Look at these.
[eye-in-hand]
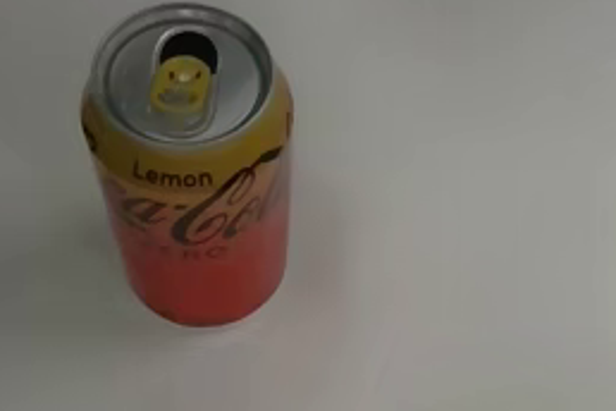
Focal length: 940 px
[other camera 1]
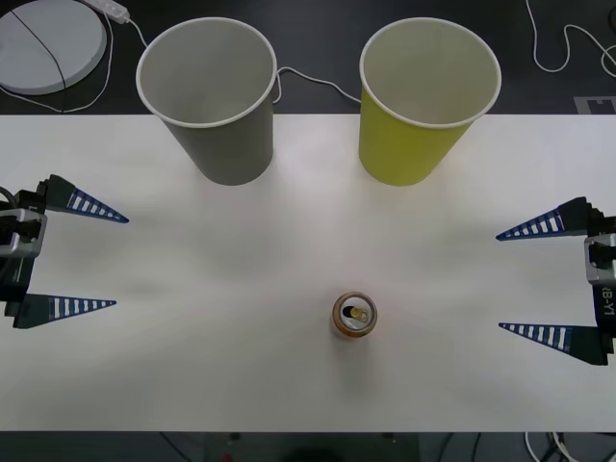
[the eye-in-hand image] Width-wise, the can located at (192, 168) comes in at 59 millimetres.
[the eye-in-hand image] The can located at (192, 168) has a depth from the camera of 274 millimetres.
